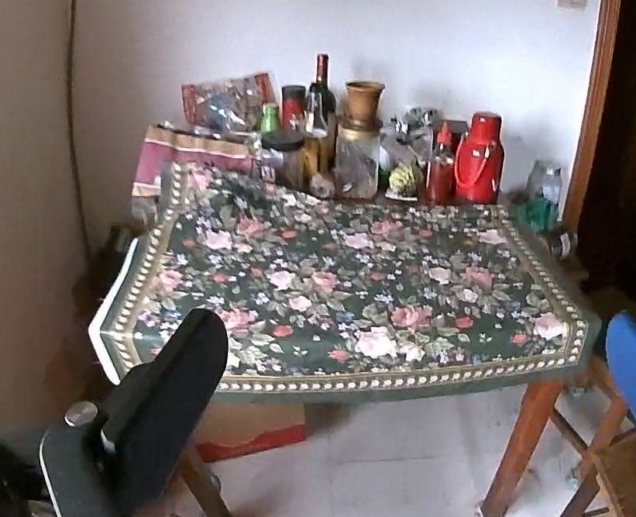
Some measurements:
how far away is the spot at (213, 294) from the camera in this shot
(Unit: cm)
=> 73.5 cm.
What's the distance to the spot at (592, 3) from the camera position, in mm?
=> 1020 mm.
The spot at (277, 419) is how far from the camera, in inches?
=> 47.8 in.
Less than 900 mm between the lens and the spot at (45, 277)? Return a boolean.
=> False
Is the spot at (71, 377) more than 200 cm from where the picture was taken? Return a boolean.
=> False
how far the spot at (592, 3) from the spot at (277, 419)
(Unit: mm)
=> 1436 mm.
